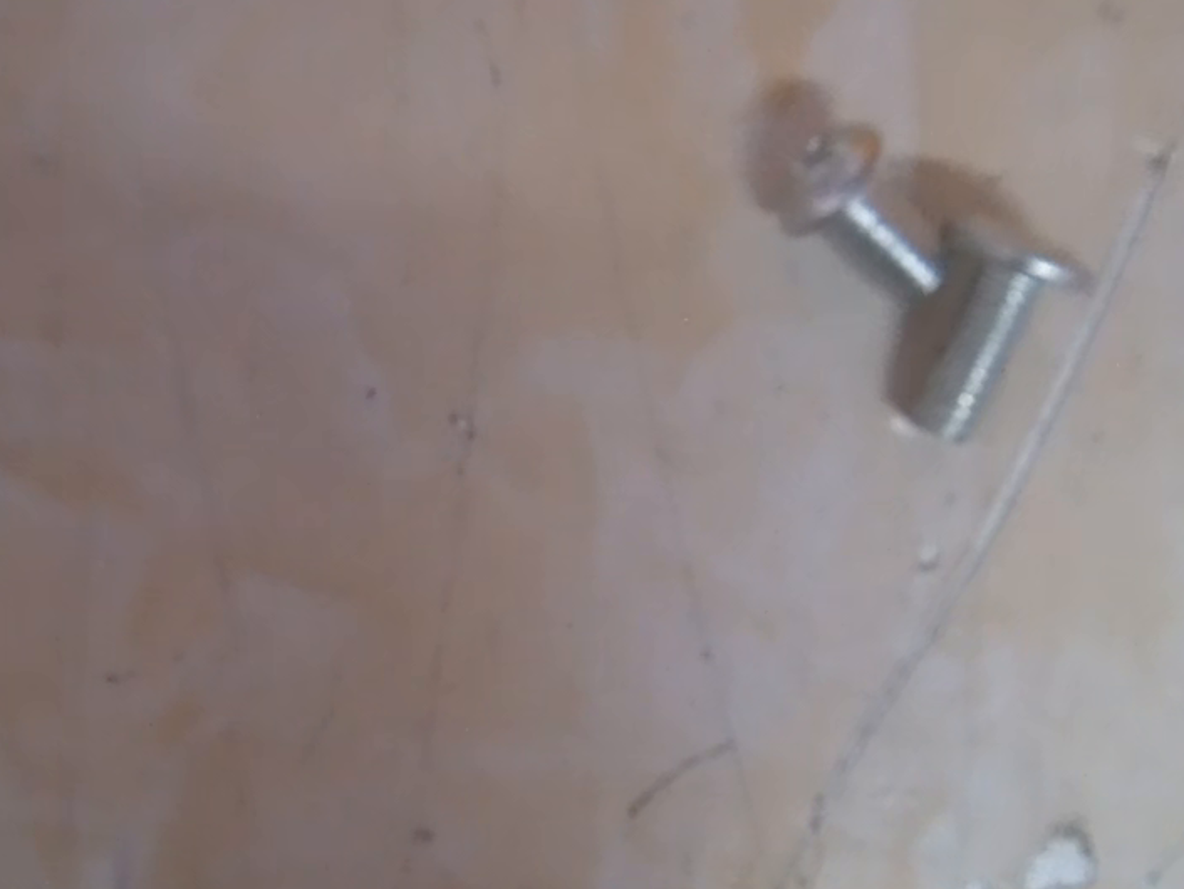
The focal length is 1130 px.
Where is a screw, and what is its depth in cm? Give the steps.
Location: (844, 153)
Edge pixels: (813, 138), (883, 286)
Size in pixels = √((883 − 813)² + (286 − 138)²) = 164 px
Real size ≈ 1.2 cm
Distance = focal length × real size ÷ size in pixels = 1130 × 1.2 ÷ 164 = 8.3 cm
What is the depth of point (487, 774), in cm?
9.5
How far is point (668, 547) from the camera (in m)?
0.094
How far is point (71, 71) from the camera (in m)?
0.086
